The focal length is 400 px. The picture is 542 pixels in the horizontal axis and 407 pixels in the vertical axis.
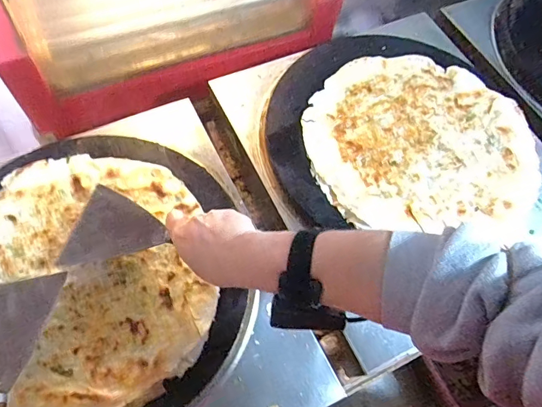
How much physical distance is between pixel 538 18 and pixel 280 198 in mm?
602

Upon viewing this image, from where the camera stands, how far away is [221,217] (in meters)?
0.41

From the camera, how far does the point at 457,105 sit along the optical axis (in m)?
0.64

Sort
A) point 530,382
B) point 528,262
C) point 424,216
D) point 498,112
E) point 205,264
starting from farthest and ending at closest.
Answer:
point 498,112 > point 424,216 > point 205,264 > point 528,262 > point 530,382

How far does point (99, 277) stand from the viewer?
47.4 centimetres

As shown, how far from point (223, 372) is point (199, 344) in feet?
0.19

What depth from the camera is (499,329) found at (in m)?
0.26

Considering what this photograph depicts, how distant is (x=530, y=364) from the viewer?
0.24 meters

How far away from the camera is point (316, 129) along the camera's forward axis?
59.4 cm

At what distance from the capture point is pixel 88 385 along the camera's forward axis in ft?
1.39

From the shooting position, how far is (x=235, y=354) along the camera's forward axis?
0.50 m

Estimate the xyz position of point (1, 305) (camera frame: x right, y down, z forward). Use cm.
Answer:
(-29.3, 11.1, 42.1)

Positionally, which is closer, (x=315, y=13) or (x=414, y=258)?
(x=414, y=258)

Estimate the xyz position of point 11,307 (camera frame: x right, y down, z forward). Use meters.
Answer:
(-0.283, 0.113, 0.422)

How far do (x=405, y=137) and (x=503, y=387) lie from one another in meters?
0.40

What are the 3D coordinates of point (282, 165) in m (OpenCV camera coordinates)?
(0.016, -0.054, 0.585)

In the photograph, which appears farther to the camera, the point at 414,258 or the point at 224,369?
the point at 224,369

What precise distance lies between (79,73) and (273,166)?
349mm

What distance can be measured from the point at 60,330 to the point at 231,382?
0.21 m

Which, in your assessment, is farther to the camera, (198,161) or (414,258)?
(198,161)

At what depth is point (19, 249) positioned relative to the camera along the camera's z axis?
47.8 cm

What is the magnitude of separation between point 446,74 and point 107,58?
0.54 m

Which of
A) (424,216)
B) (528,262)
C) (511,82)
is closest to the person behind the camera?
(528,262)
